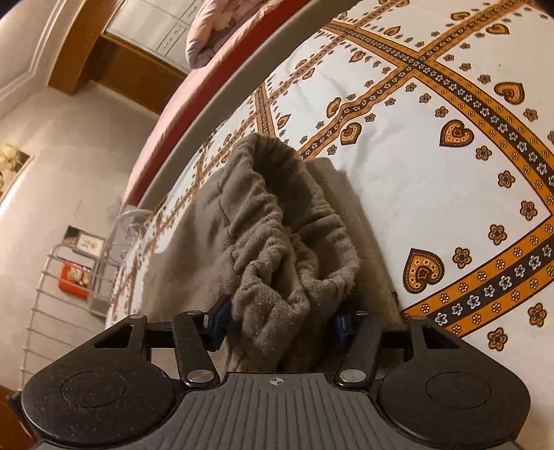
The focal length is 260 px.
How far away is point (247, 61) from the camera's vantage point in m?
0.845

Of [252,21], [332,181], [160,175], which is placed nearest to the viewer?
[332,181]

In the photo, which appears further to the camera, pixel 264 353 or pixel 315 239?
pixel 315 239

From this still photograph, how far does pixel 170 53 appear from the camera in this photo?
2.788 metres

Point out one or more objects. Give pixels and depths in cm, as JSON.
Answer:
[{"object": "white rail", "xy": [59, 294], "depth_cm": 173.9}]

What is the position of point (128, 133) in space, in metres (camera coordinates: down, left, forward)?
(-1.650, 2.309, 3.306)

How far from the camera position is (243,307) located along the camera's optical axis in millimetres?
111

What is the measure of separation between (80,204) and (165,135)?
2.048 meters

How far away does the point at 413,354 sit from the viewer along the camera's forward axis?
0.202 ft

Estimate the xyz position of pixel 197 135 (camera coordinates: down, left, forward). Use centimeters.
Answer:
(-46.9, 35.9, 106.9)

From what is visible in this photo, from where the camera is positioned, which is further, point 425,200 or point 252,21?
point 252,21

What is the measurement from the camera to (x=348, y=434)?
1.49 inches

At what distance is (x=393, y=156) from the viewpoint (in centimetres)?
17.1

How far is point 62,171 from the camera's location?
7.309 feet

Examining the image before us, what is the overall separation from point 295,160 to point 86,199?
315.0cm

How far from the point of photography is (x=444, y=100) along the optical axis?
0.146m

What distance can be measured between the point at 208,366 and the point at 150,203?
4.944 feet

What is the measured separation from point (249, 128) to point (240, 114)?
103mm
